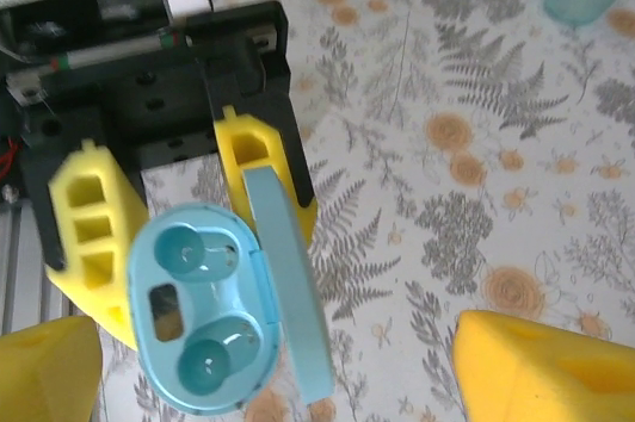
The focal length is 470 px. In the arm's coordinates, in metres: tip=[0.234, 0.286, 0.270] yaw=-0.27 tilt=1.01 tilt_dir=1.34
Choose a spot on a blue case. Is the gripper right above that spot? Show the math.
Blue case: at (242, 287)
Going straight down, the gripper lands at: (279, 342)
Error right in the picture ≈ -0.012 m
Error up in the picture ≈ 0.021 m
Picture right, in the arm's axes = (cos(yaw), sin(yaw)) = (cos(-0.27), sin(-0.27)) = (0.964, -0.267)
Picture up, in the arm's axes = (-sin(yaw), cos(yaw)) = (0.267, 0.964)
Move = error right × picture right + error up × picture up = -0.012 × (0.964, -0.267) + 0.021 × (0.267, 0.964) = (-0.006, 0.023) m
New position = tip + move = (0.234, 0.286) + (-0.006, 0.023) = (0.228, 0.309) m
Distance to move = √((-0.006)² + 0.023²) = 0.024 m
Lined up (within 0.02 m)? 0.024 ≥ 0.02, so no
